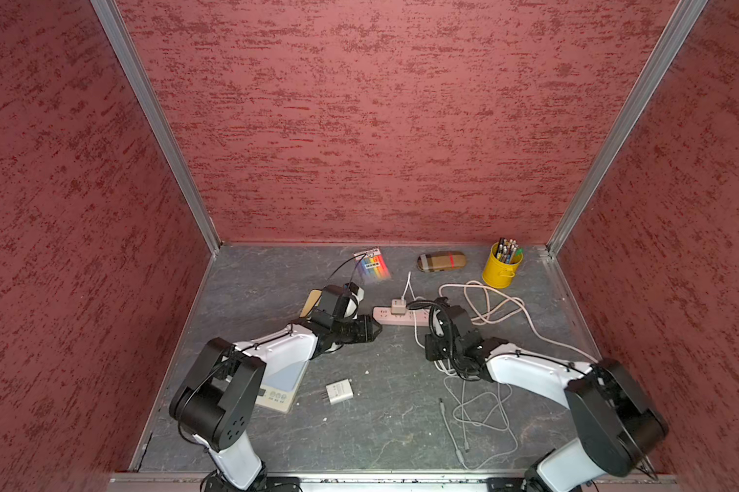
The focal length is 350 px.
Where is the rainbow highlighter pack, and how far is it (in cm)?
(373, 269), 115.5 cm
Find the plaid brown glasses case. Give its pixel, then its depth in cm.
(426, 262), 114.8 cm
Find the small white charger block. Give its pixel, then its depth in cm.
(340, 391), 88.2 cm
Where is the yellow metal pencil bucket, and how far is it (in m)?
(497, 273), 1.070 m
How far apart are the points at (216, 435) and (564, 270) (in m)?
1.190
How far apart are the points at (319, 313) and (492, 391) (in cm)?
49.9
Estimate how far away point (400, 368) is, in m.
0.951
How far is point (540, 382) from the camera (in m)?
0.553
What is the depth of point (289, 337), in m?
0.616
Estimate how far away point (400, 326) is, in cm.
102.6
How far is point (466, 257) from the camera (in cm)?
117.8
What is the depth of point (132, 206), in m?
0.838
